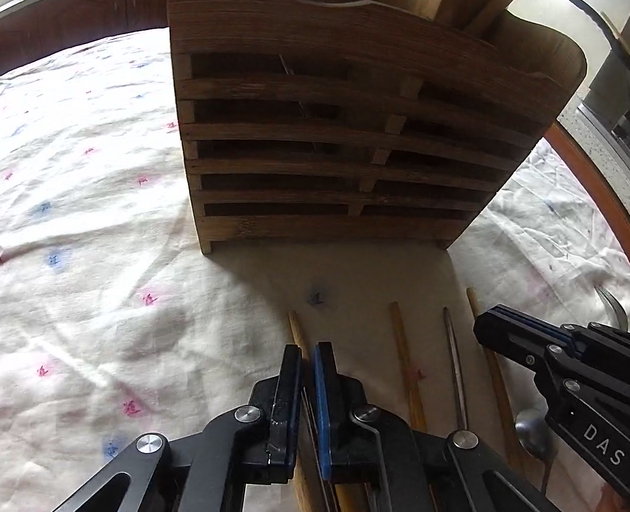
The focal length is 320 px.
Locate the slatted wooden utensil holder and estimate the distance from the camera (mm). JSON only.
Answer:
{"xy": [345, 138], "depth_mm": 102}

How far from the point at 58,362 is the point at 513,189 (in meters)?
0.33

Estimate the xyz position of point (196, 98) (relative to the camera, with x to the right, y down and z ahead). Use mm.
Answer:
(-34, -46, 80)

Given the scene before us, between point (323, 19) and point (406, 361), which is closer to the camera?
point (323, 19)

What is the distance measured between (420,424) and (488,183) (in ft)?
0.38

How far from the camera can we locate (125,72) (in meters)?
0.22

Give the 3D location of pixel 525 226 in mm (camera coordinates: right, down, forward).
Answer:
(165, -25, 211)

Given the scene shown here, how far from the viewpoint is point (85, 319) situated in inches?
4.40

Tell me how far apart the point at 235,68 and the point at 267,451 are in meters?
0.10

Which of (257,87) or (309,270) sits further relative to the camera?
(309,270)

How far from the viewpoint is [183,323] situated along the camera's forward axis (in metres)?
0.12

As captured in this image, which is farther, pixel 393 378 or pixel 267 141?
pixel 393 378

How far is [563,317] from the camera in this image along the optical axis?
17.4 cm

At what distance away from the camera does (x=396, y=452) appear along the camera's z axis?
0.06 m

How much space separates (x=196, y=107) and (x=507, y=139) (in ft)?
0.39

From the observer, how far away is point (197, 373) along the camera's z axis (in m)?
0.11

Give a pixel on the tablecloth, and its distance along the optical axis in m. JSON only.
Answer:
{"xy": [59, 253], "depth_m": 0.124}

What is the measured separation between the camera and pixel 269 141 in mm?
104

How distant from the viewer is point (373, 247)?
6.51 inches
